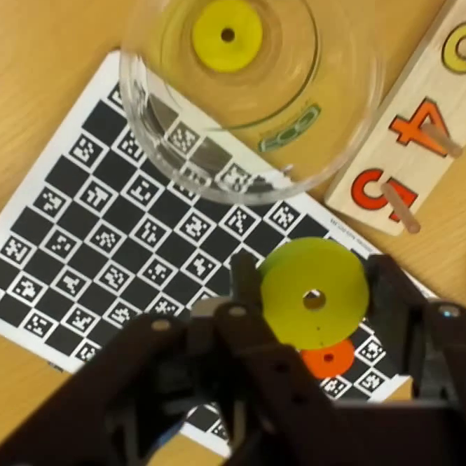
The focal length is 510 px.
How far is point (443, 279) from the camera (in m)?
0.35
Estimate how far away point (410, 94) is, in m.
0.28
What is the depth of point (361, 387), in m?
0.38
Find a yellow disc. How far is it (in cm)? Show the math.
Pixel: (228, 30)
Edge pixels: (192, 34), (262, 34)
Size in the image = 262 - 192 = 70 px
Actual size ≈ 3.7 cm
Depth = focal length · actual size / size in the image = 510 · 3.7 / 70 = 27.0 cm
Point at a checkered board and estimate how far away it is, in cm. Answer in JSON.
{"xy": [107, 247], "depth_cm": 32.4}
